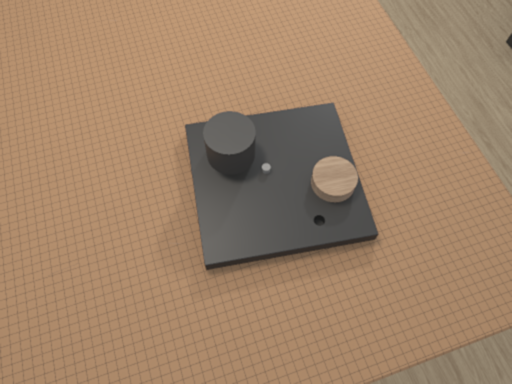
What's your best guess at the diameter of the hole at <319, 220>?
1.1 cm
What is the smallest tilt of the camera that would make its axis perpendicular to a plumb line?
63 deg
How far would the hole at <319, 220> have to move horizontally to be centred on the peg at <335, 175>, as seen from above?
4.5 cm
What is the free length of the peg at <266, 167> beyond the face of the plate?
0.6 cm
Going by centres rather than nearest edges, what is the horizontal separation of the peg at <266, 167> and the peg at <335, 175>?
6.9 cm
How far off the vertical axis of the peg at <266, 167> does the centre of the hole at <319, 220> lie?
7.5 cm
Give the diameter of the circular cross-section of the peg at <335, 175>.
4.4 cm
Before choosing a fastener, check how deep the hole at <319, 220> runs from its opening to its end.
1.1 cm
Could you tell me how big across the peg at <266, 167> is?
0.9 cm
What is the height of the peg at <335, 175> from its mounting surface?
1.4 cm
